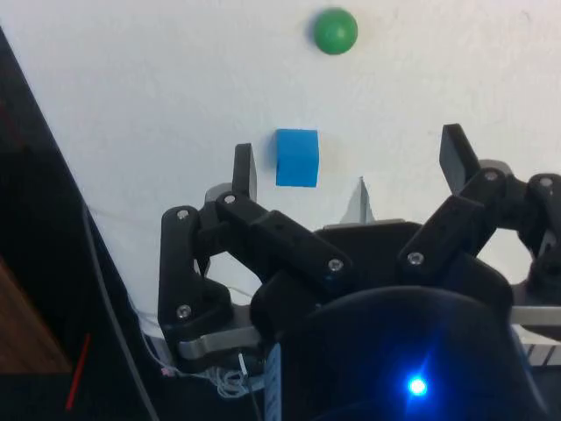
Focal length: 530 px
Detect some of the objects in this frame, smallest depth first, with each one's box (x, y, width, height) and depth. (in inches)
- green ball: [314, 8, 44, 46]; 20.2 in
- blue cube: [275, 129, 44, 58]; 24.1 in
- red stick: [65, 333, 25, 78]; 44.1 in

